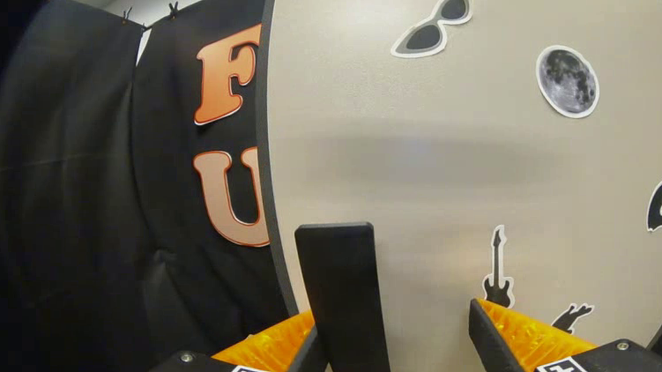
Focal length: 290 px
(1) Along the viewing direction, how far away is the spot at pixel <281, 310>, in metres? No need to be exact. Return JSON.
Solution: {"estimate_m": 0.74}
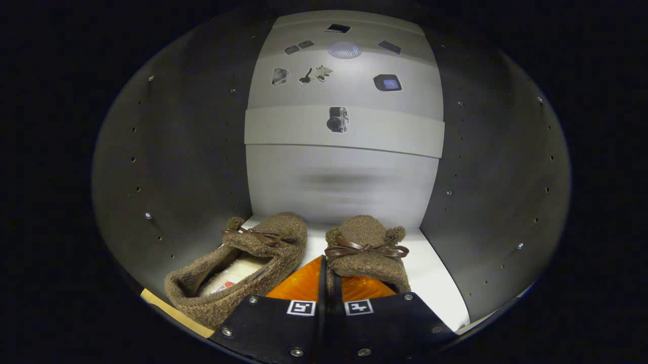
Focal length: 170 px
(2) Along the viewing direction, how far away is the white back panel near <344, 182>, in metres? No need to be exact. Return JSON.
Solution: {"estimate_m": 0.26}
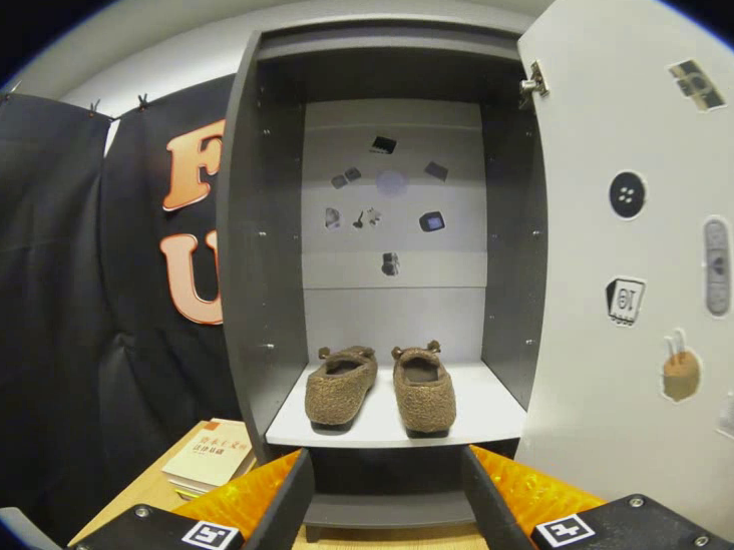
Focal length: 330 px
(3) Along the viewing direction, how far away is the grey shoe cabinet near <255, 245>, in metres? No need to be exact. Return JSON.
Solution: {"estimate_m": 0.36}
